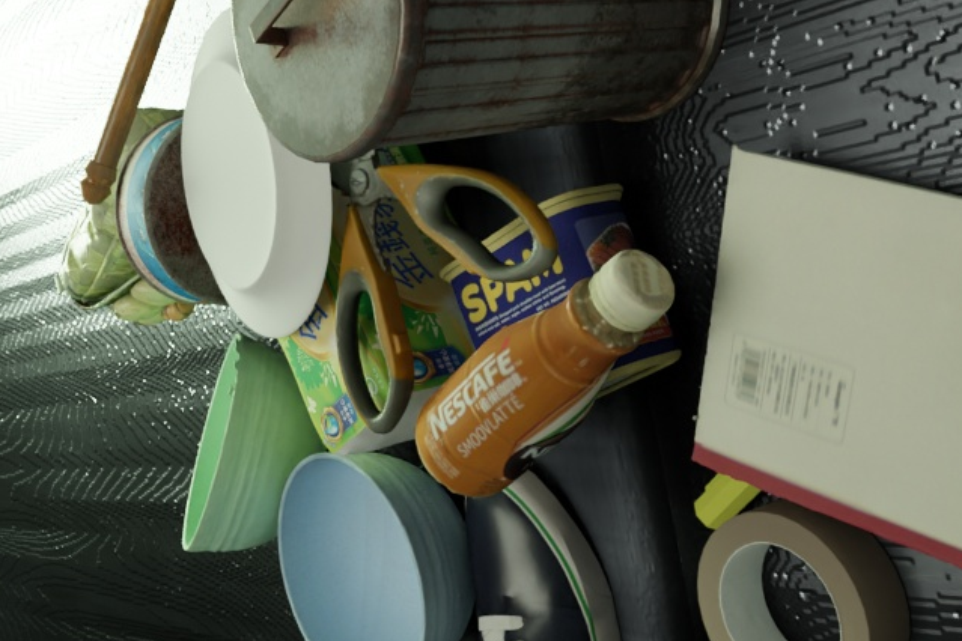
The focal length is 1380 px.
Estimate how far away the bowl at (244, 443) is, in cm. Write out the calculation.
Edges: (268, 344), (212, 553)
Actual size ≈ 14.6 cm
Apparent size = √((268 − 212)² + (553 − 344)²) = 216 px
Depth = focal length × actual size ÷ apparent size = 1380 × 14.6 ÷ 216 = 93.3 cm
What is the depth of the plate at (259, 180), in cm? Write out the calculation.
Edges: (226, 10), (278, 337)
Actual size ≈ 18.7 cm
Apparent size = √((278 − 226)² + (337 − 10)²) = 331 px
Depth = focal length × actual size ÷ apparent size = 1380 × 18.7 ÷ 331 = 78.0 cm
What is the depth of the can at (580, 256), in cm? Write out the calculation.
Edges: (540, 202), (610, 393)
Actual size ≈ 10.5 cm
Apparent size = √((610 − 540)² + (393 − 202)²) = 203 px
Depth = focal length × actual size ÷ apparent size = 1380 × 10.5 ÷ 203 = 71.4 cm
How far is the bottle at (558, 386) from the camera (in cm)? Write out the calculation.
Edges: (431, 475), (662, 264)
Actual size ≈ 14.6 cm
Apparent size = √((662 − 431)² + (475 − 264)²) = 313 px
Depth = focal length × actual size ÷ apparent size = 1380 × 14.6 ÷ 313 = 64.4 cm
